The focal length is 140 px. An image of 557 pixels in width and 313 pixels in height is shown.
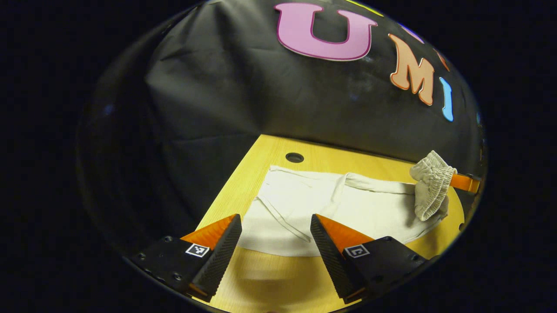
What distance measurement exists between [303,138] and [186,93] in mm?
439

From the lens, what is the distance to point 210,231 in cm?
9.7

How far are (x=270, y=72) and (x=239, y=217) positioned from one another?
1.302 feet

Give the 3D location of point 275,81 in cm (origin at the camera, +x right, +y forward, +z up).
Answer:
(-1.2, 33.9, 25.2)

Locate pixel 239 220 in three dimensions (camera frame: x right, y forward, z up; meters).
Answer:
(-0.044, 0.138, -0.078)

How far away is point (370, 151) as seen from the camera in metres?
0.44

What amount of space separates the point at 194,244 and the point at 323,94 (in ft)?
1.43

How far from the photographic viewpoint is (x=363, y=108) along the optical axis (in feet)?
1.12

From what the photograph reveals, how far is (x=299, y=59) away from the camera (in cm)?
28.1

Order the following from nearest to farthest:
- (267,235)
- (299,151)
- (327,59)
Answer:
1. (267,235)
2. (327,59)
3. (299,151)

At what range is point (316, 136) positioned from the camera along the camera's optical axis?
17.44 inches

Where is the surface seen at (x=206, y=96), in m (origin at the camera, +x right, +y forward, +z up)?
(-0.228, 0.352, 0.223)

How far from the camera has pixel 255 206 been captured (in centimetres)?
23.7

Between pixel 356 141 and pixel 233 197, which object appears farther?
pixel 356 141

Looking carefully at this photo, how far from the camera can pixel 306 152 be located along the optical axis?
1.379 ft

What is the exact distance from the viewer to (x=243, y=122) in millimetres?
427

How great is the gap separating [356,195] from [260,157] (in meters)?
0.27

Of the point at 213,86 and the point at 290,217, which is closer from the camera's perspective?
the point at 290,217

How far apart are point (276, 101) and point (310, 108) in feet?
0.34

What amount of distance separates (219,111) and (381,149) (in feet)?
1.94

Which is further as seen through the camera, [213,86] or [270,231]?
[213,86]

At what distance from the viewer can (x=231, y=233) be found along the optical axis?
0.11 metres

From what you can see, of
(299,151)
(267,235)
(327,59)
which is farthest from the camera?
(299,151)
